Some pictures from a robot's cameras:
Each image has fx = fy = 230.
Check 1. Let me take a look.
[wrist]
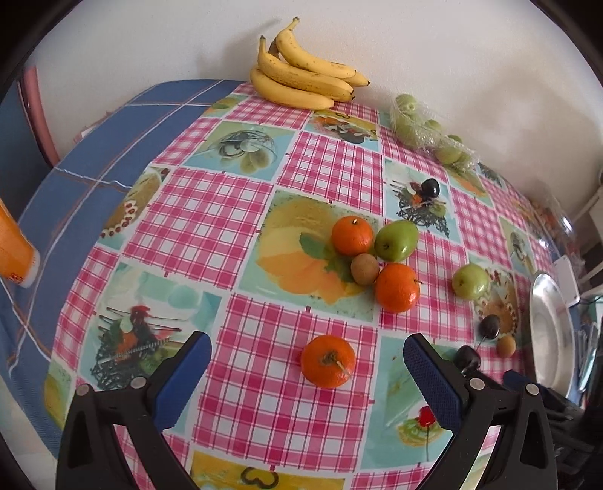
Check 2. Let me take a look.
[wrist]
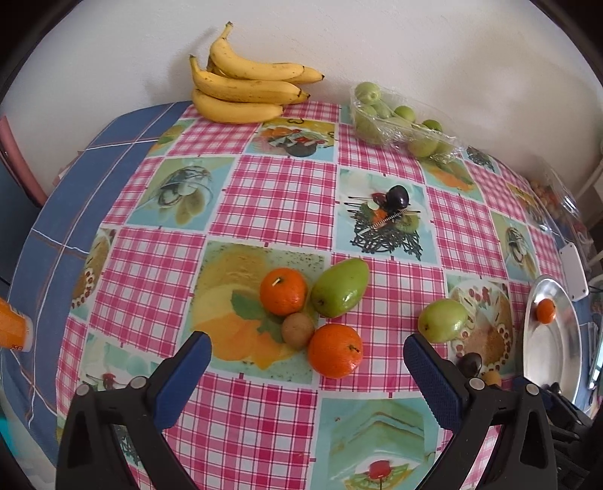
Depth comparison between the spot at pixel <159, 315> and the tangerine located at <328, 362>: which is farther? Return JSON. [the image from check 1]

{"result": "spot at pixel <159, 315>"}

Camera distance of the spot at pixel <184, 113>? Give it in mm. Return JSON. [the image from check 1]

{"result_mm": 299}

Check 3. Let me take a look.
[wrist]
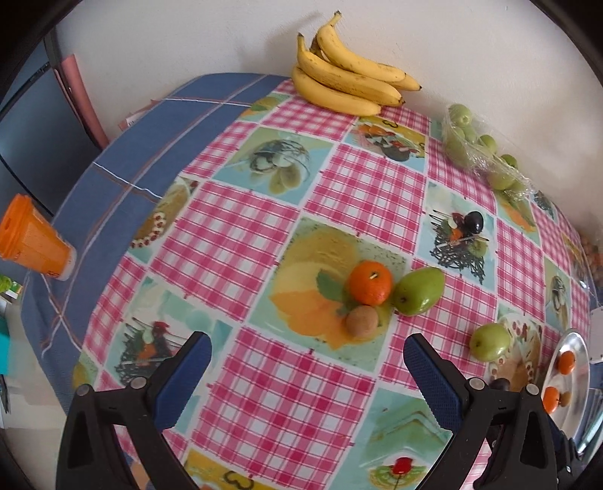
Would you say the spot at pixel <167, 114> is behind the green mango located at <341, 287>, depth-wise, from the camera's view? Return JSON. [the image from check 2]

{"result": true}

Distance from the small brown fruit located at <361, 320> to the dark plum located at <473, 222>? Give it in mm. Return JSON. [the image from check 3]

{"result_mm": 188}

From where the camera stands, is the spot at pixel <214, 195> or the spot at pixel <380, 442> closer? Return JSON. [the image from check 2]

{"result": "spot at pixel <380, 442>"}

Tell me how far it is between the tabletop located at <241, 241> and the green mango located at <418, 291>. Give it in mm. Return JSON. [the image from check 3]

{"result_mm": 169}

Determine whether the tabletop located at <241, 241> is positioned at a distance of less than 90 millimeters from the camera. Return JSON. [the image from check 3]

{"result": false}

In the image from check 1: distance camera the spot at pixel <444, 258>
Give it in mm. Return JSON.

{"result_mm": 237}

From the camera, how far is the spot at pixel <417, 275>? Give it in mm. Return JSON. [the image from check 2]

{"result_mm": 217}

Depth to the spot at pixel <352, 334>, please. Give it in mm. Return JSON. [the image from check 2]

{"result_mm": 156}

